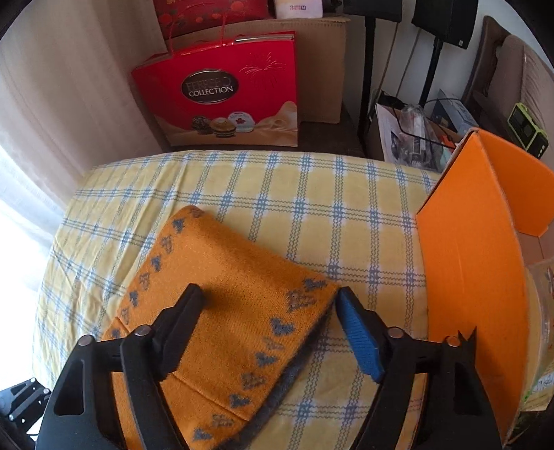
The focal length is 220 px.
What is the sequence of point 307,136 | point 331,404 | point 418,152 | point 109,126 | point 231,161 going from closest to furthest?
1. point 331,404
2. point 231,161
3. point 109,126
4. point 418,152
5. point 307,136

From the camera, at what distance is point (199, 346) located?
0.110 meters

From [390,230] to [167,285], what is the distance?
0.533ft

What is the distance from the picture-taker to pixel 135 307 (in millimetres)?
123

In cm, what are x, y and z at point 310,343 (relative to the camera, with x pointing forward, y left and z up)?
(11.7, -2.1, -7.1)

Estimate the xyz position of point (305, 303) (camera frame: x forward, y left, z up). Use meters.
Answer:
(0.098, -0.014, -0.037)

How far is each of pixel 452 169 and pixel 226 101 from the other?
386mm

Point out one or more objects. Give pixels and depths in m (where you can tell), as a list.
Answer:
- checked worktop (309, 206): 0.164 m
- orange box (470, 263)
- orange knitted scarf (235, 309): 0.109 m

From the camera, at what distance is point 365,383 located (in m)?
0.100

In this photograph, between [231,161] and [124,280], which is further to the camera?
[231,161]

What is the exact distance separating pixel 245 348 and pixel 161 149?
0.422 metres

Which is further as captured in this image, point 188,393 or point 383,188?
point 383,188

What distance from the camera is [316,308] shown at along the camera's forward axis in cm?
9.6

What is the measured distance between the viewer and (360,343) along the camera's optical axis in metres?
0.076

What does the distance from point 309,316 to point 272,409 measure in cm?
7.0

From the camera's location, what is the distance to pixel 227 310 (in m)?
0.112

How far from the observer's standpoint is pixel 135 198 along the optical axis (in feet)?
0.600

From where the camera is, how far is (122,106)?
255mm
